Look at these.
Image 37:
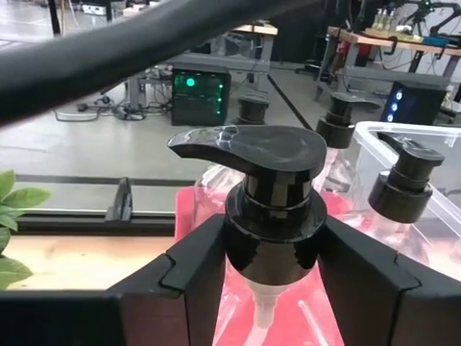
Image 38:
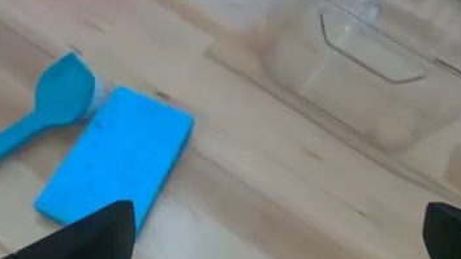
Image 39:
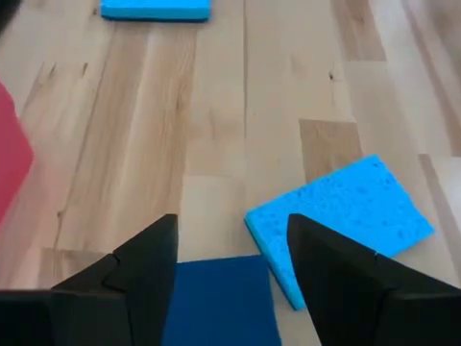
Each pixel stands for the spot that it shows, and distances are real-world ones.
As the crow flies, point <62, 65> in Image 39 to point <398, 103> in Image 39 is one foot.
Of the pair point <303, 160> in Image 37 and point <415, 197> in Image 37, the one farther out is point <415, 197> in Image 37.
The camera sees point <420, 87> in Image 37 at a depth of ten feet.
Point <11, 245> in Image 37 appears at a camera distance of one foot.
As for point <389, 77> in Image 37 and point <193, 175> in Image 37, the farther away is point <389, 77> in Image 37.
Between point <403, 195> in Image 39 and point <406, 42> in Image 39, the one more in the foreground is point <403, 195> in Image 39.
